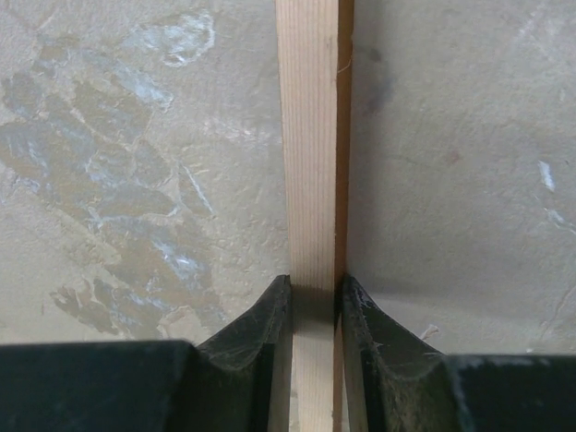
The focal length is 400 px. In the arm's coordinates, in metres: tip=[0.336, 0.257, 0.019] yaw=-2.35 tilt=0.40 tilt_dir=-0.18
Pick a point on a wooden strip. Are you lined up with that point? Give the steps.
Wooden strip: pixel (313, 11)
Spot straight below the gripper: (323, 277)
Offset right in the picture: about 0.003 m
Offset up in the picture: about 0.091 m
Picture right, in the arm's axes = (cos(yaw), sin(yaw)) = (cos(-2.35), sin(-2.35)) = (-0.703, -0.711)
Picture up, in the arm's axes = (-sin(yaw), cos(yaw)) = (0.711, -0.703)
Move = offset right * picture right + offset up * picture up = 0.003 * (-0.703, -0.711) + 0.091 * (0.711, -0.703) = (0.063, -0.066) m
Target = tip + move = (0.336, 0.257) + (0.063, -0.066) = (0.399, 0.191) m
Distance to move = sqrt(0.063^2 + (-0.066)^2) = 0.091 m
Lined up (within 0.02 m)? 0.091 >= 0.02, so no
